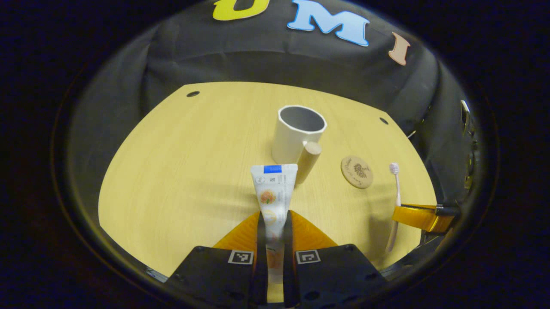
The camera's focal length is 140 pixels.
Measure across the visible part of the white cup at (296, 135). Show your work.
Actual size ≈ 7.1 cm
Opposite edges: (275, 132), (319, 139)
Size in the image = √((319 - 275)² + (139 - 132)²) = 45 px
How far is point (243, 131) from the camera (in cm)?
31.1
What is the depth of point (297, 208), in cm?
21.2
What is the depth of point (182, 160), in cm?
23.9
